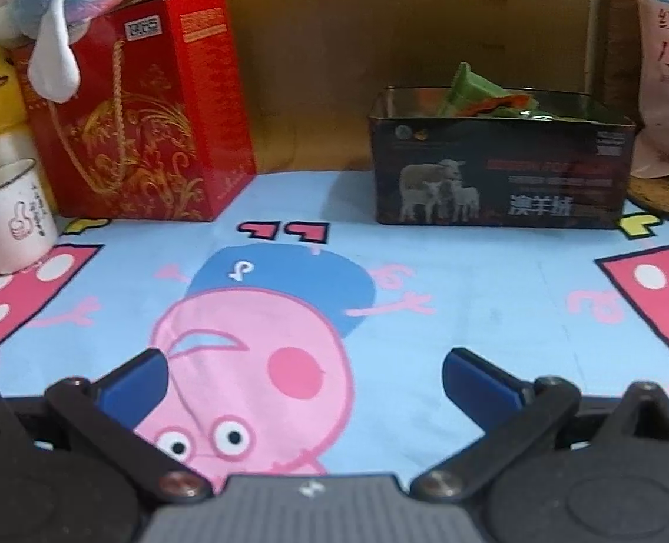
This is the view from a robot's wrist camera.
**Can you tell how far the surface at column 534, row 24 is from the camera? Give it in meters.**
about 0.338 metres

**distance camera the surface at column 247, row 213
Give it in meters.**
about 0.369 metres

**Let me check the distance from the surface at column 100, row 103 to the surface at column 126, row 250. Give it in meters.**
about 0.131 metres

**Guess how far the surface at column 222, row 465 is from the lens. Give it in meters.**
about 0.179 metres

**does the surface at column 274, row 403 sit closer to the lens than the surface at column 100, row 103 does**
yes

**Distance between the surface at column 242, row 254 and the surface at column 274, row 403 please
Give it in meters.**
about 0.139 metres

